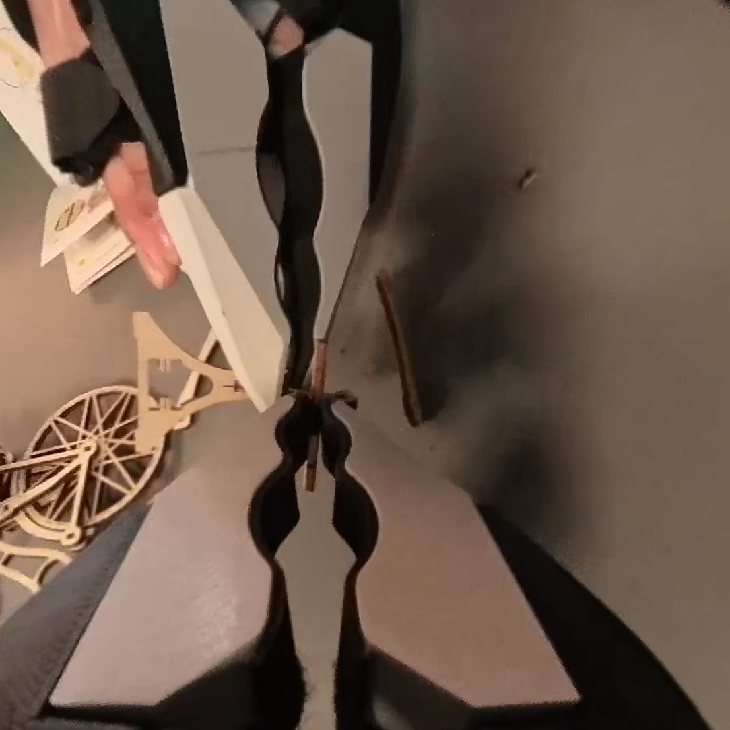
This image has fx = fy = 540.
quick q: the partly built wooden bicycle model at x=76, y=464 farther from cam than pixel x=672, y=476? Yes
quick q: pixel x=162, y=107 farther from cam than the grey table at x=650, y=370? No
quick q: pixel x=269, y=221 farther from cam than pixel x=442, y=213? No
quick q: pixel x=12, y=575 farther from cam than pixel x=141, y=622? Yes
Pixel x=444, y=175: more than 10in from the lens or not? No
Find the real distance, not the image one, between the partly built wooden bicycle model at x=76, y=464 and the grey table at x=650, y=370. ~7.8in
